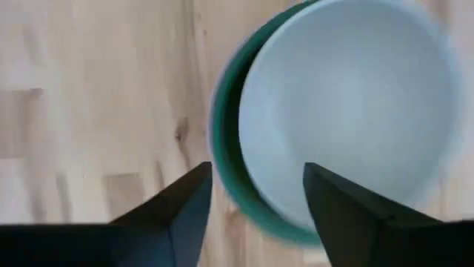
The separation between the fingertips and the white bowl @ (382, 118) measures 4.9 inches.
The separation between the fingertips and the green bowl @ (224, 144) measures 2.6 inches.
